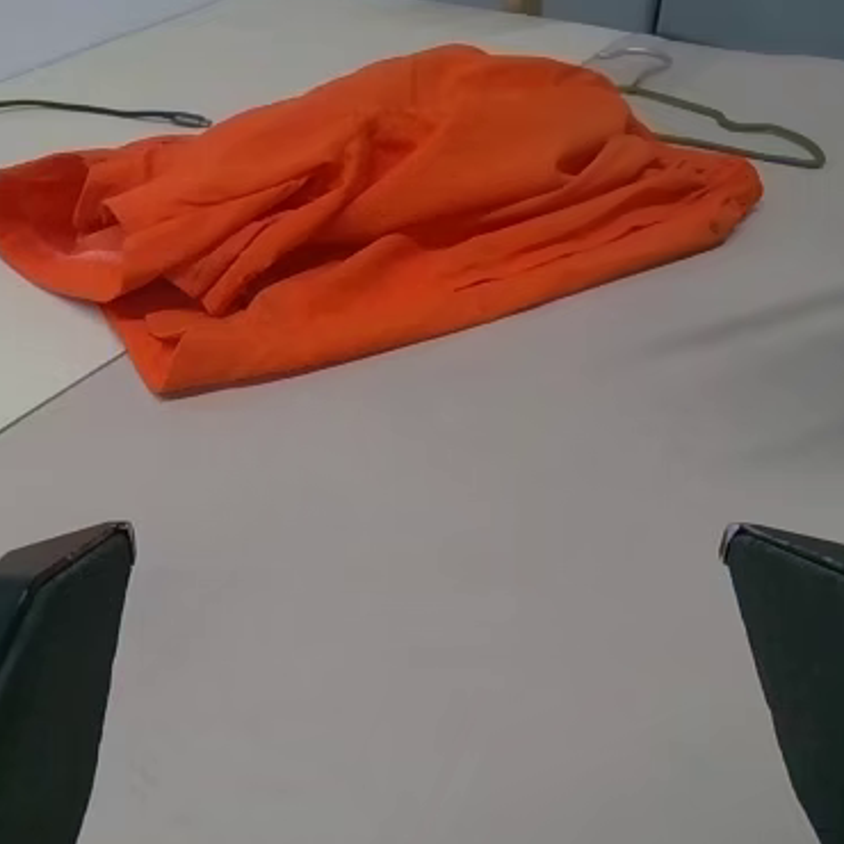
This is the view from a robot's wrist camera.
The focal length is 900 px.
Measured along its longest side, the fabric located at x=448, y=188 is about 328 millimetres.
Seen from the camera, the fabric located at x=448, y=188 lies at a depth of 438 millimetres.
